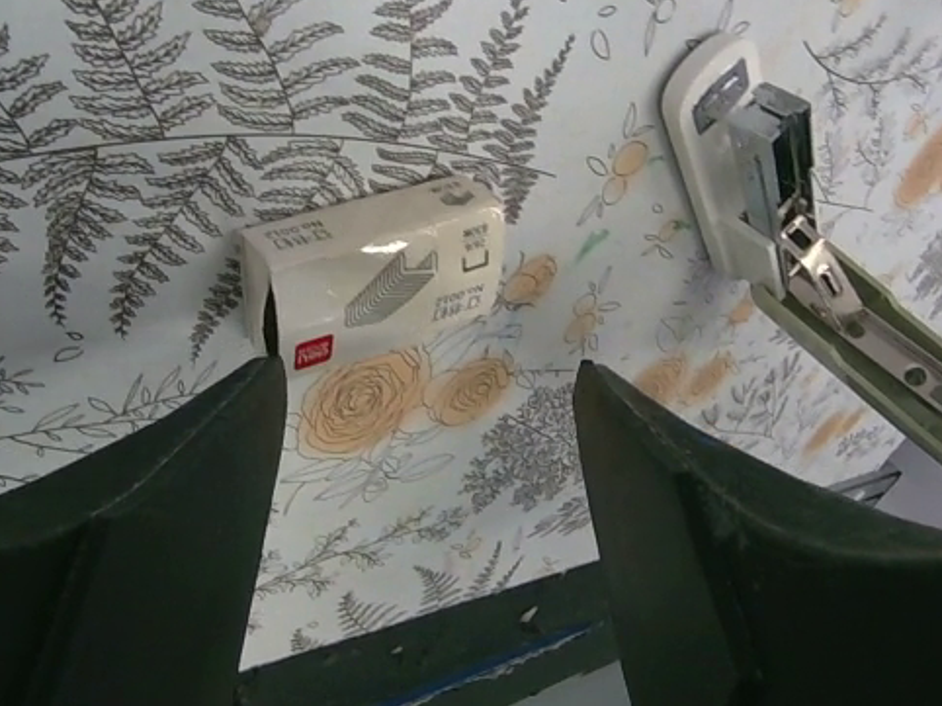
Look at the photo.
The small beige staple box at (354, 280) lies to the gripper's left.
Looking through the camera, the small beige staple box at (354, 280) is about 0.15 m away.
